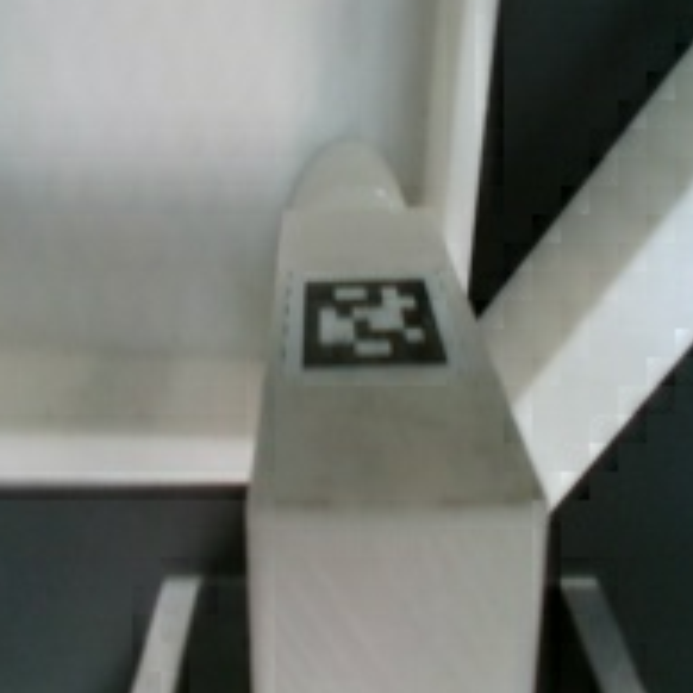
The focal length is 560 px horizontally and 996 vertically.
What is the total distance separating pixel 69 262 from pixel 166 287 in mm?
25

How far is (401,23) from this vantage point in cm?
13.9

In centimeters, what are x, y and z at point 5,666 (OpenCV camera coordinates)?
(-10.8, 5.7, 17.8)

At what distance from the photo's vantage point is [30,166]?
14.1cm

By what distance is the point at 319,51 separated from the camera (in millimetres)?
139

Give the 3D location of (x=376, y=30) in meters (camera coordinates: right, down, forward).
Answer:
(0.008, -0.044, 0.139)

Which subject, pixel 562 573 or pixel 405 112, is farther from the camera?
pixel 562 573

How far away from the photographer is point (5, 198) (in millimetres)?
142

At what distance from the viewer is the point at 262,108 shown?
5.58 inches

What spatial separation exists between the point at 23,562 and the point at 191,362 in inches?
2.58

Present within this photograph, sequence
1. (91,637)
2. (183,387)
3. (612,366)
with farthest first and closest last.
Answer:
(91,637), (183,387), (612,366)

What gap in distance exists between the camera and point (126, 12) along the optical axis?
13.4cm

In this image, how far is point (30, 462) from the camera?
161 millimetres

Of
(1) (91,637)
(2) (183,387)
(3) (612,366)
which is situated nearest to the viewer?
(3) (612,366)

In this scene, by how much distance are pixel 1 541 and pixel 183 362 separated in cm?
6.6

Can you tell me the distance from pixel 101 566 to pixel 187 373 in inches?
1.88

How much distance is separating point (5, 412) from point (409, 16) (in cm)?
12.5

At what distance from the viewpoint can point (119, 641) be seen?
0.18 meters

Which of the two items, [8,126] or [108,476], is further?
[108,476]

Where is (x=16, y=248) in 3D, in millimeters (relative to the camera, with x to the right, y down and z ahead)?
(-86, -14, 146)

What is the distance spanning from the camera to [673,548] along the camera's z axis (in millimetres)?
187

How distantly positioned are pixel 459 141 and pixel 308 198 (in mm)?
41

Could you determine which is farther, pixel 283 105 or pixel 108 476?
pixel 108 476
